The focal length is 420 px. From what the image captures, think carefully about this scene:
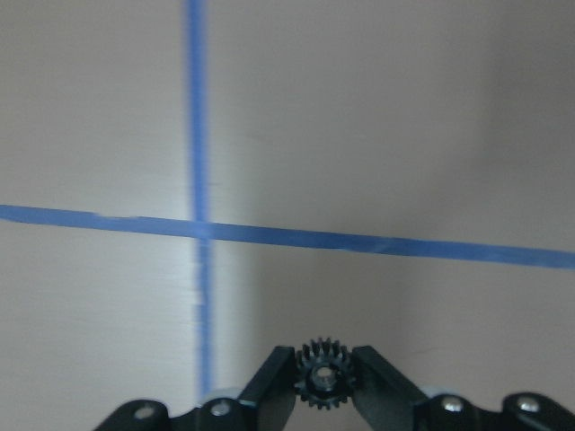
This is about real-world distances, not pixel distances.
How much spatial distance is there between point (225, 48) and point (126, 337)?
0.605ft

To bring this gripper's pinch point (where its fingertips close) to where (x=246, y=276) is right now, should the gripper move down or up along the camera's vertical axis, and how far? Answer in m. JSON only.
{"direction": "up", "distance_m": 0.022}

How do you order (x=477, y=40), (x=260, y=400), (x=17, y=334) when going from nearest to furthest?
(x=260, y=400) < (x=477, y=40) < (x=17, y=334)

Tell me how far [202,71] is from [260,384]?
174 mm

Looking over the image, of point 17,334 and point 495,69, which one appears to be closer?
point 495,69

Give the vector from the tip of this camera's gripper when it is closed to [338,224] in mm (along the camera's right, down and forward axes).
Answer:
(15, -53, 77)

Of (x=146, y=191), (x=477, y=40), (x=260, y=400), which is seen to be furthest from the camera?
(x=146, y=191)

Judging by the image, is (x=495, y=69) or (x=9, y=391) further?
(x=9, y=391)

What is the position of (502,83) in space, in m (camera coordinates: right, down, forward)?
(0.110, -0.069, 0.216)

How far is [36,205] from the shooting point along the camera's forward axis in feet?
0.831

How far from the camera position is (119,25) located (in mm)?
230

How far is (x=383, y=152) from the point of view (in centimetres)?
22.8

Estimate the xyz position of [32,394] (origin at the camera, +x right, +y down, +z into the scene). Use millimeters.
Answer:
(-172, 119, 278)

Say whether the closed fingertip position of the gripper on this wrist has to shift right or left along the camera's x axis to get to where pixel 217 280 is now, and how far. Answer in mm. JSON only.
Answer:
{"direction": "left", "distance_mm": 56}

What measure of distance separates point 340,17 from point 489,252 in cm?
15.1

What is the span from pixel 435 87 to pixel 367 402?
16.9 centimetres

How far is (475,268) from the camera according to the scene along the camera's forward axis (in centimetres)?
23.4

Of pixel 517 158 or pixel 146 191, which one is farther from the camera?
pixel 146 191

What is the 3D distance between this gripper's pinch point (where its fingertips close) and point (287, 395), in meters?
0.033

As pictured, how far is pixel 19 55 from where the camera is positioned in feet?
0.781

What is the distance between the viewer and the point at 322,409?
0.110m

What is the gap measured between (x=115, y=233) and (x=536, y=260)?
24.3 cm

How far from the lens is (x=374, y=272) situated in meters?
0.240

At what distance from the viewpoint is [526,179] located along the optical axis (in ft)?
0.731

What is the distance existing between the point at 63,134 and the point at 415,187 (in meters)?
0.205

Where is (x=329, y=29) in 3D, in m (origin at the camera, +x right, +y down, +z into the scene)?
(0.021, -0.099, 0.219)

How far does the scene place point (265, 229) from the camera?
0.242 metres
